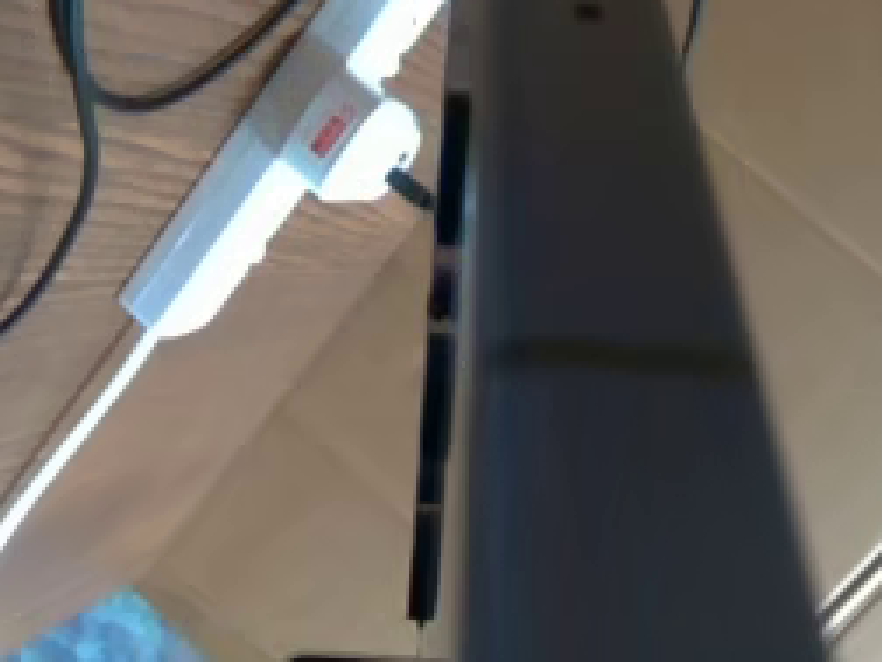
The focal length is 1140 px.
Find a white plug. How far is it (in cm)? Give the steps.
Pixel: (323, 134)
Edges: (250, 112), (373, 199)
Size in the image = √((373 − 250)² + (199 − 112)²) = 151 px
True size ≈ 6.3 cm
Depth = focal length × true size / size in the image = 1140 × 6.3 / 151 = 47.6 cm
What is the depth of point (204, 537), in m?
0.955
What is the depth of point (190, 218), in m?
0.498
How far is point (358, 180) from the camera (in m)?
0.487
